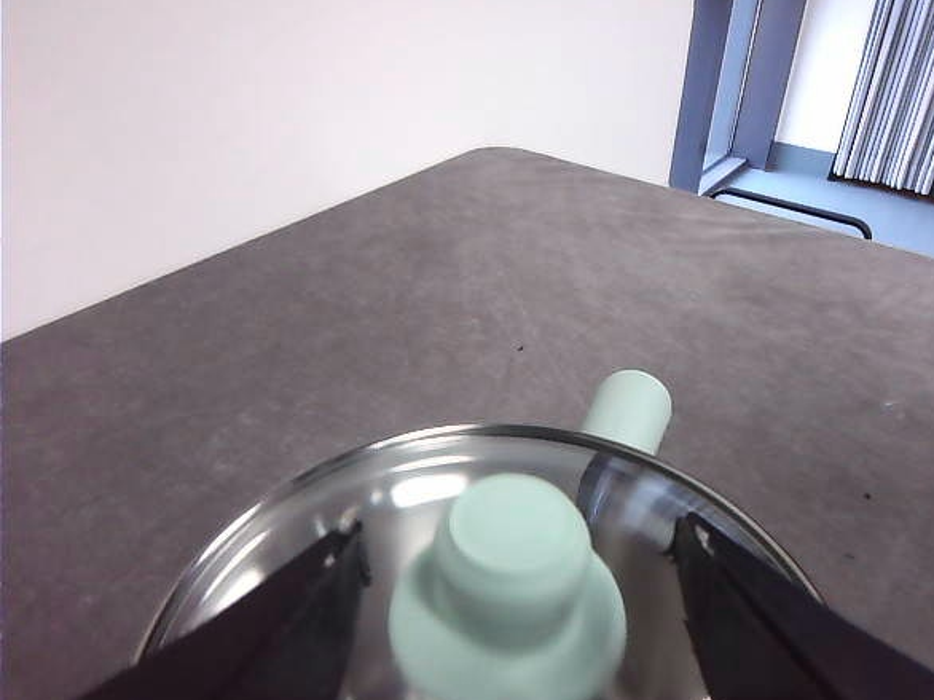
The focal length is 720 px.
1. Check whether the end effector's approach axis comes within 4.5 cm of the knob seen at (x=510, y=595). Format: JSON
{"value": true}
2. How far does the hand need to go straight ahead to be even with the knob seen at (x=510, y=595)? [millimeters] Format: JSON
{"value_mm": 10}
